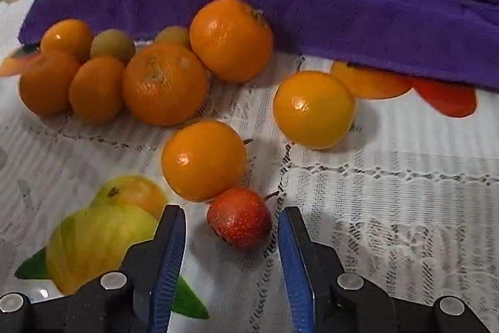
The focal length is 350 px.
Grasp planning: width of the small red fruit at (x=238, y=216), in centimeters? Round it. approx. 2 centimeters
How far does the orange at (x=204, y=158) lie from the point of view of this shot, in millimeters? approx. 127 millimeters
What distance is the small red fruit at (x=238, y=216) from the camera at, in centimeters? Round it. approx. 11 centimeters
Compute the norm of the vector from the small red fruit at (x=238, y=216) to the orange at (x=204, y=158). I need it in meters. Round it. approx. 0.03 meters
